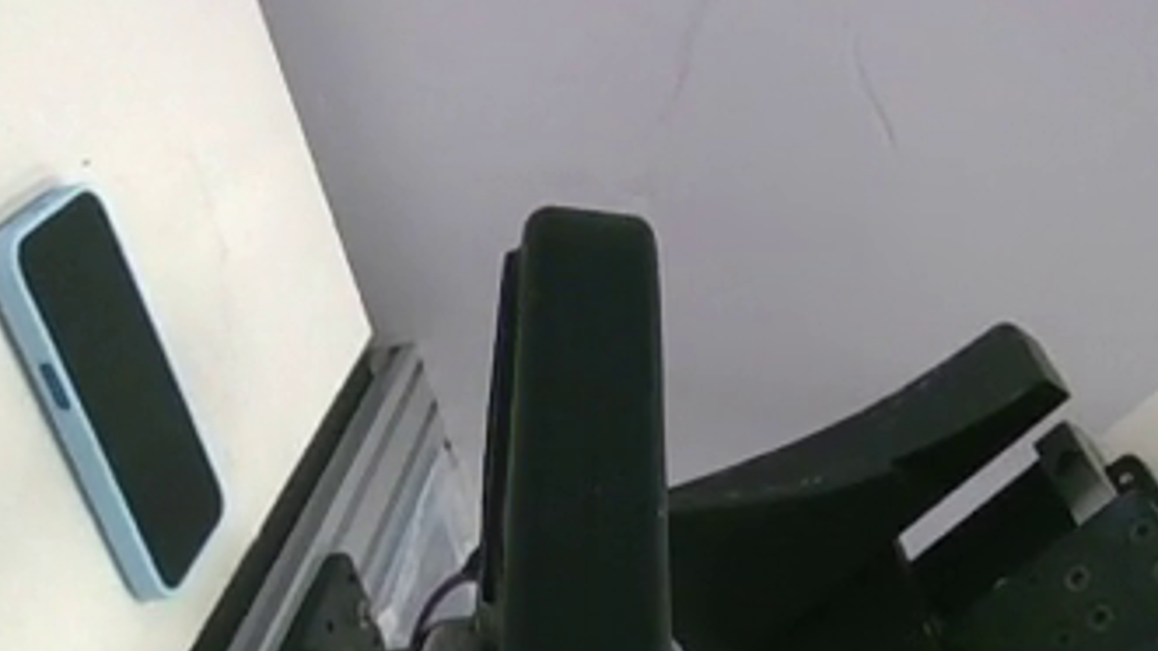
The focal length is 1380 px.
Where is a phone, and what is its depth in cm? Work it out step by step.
Position in the image: (61, 281)
Edge pixels: (28, 203), (183, 578)
Apparent size = sqrt((183 - 28)^2 + (578 - 203)^2) = 406 px
Actual size ≈ 15.1 cm
Distance = focal length * actual size / apparent size = 1380 * 15.1 / 406 = 51.3 cm
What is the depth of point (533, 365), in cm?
11.1
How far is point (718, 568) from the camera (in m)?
0.288
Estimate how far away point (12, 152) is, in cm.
48.4
